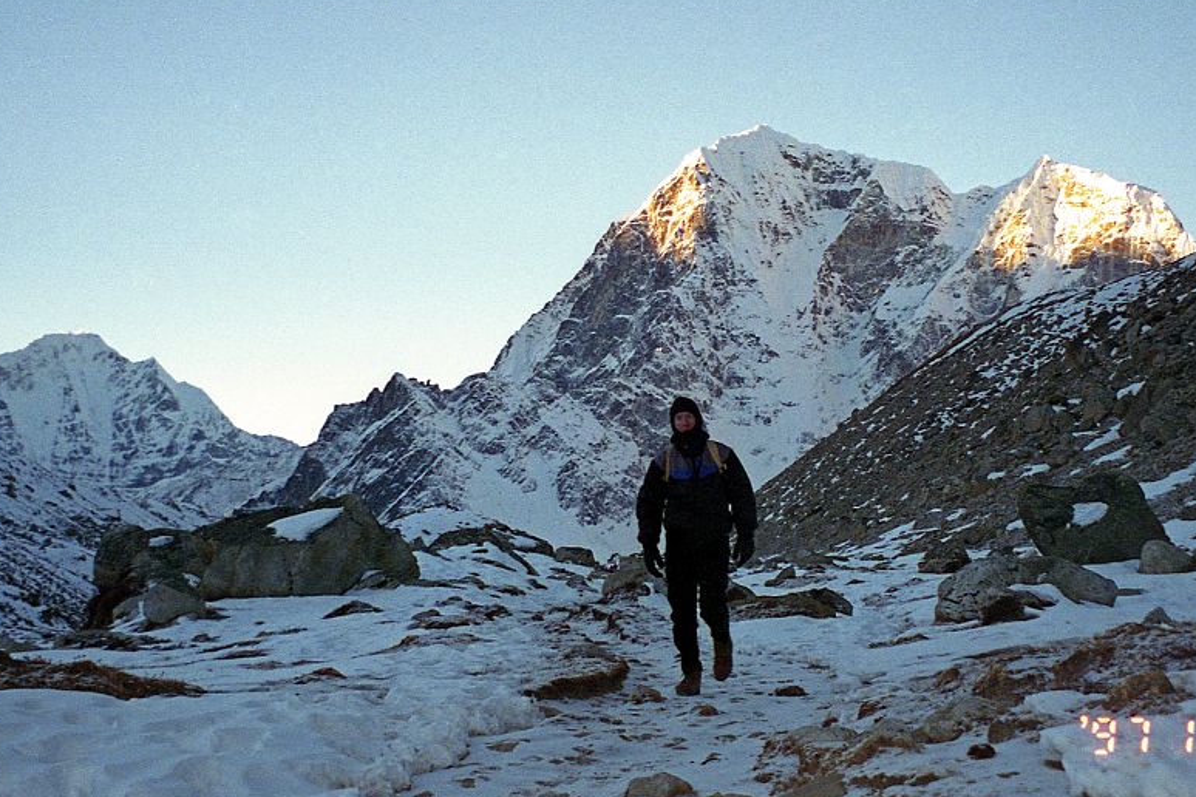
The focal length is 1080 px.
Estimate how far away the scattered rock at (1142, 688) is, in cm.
484.8
